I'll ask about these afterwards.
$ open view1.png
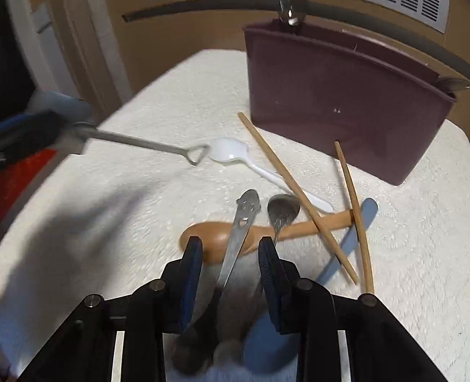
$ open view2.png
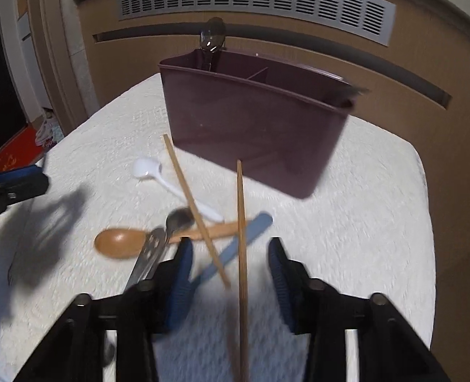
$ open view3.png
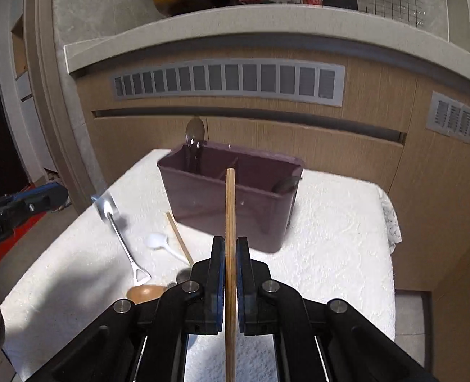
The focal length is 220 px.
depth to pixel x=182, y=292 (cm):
7.5
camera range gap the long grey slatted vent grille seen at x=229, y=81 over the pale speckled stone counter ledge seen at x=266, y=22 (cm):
11.6
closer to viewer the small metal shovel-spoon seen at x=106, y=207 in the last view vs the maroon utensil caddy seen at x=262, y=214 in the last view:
maroon utensil caddy
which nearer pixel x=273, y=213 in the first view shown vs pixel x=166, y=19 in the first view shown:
pixel x=273, y=213 in the first view shown
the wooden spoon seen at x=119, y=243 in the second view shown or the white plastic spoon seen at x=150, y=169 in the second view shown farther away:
white plastic spoon
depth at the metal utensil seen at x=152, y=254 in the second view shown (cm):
16.7
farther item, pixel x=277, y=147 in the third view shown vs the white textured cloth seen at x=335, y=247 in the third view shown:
pixel x=277, y=147 in the third view shown
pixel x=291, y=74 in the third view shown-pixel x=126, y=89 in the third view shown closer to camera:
pixel x=291, y=74 in the third view shown
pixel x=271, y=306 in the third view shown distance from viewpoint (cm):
7.2
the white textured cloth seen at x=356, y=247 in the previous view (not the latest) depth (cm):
18.2
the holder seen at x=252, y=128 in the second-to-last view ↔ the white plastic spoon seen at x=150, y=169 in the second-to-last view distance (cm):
11.8
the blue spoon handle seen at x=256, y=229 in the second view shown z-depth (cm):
19.0
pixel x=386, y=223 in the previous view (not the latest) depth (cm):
19.9
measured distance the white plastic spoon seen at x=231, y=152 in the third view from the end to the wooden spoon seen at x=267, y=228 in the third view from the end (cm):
8.1
